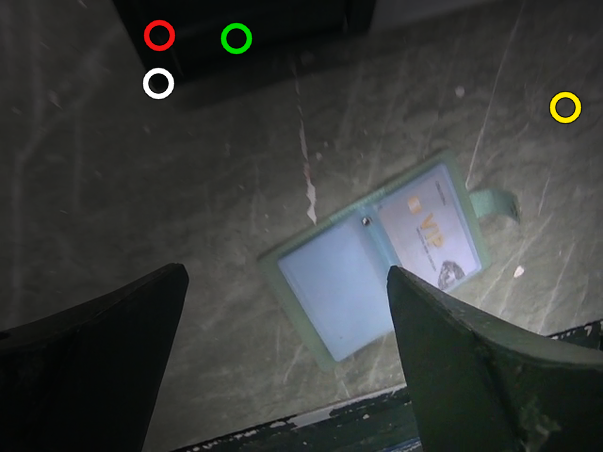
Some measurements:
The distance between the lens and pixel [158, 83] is 0.18 meters.
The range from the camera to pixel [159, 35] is 0.16 meters.
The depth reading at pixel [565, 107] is 0.28 meters.
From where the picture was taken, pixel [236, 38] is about 0.18 meters away.
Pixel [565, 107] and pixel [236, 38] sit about 0.26 meters from each other.
